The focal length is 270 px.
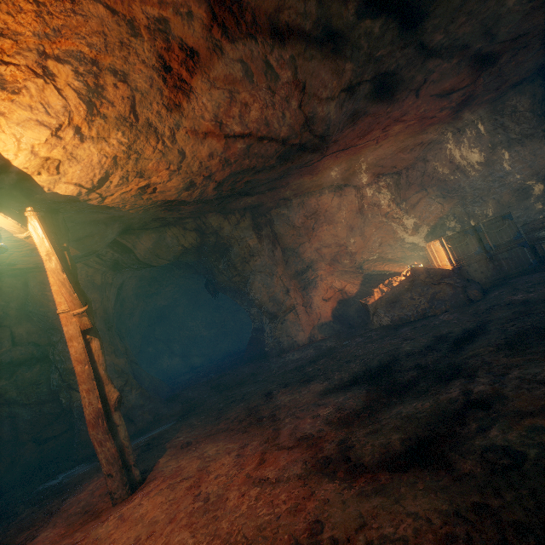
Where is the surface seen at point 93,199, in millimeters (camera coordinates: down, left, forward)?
(-1281, 3153, 4793)

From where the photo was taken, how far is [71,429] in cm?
771

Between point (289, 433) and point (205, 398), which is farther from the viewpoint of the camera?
point (205, 398)

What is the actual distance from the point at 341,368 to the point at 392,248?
8.04 metres

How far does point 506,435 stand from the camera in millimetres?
2312

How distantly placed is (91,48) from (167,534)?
5.30 meters

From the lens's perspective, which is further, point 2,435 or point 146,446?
point 2,435

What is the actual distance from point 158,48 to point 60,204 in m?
2.92

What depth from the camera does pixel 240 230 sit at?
931cm

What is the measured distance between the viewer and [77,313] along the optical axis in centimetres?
415

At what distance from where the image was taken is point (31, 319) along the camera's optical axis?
7.68 meters

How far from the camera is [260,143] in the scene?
16.7 ft

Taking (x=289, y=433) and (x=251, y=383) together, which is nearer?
(x=289, y=433)

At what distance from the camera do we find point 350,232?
11.9 meters

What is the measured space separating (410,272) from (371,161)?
13.0 ft

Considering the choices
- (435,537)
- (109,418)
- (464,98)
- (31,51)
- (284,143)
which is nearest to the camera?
(435,537)

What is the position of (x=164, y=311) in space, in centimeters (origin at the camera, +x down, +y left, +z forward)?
(223, 619, 1565)

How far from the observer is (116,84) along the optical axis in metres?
3.52

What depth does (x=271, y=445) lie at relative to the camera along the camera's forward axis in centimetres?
381

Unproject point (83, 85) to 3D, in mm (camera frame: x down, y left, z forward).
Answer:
(-2283, 2304, 3328)

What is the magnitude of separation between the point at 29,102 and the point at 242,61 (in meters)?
2.73

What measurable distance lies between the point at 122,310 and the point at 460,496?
11.9 metres

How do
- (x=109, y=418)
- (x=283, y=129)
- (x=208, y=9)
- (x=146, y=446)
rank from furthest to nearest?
(x=146, y=446) > (x=283, y=129) > (x=109, y=418) > (x=208, y=9)
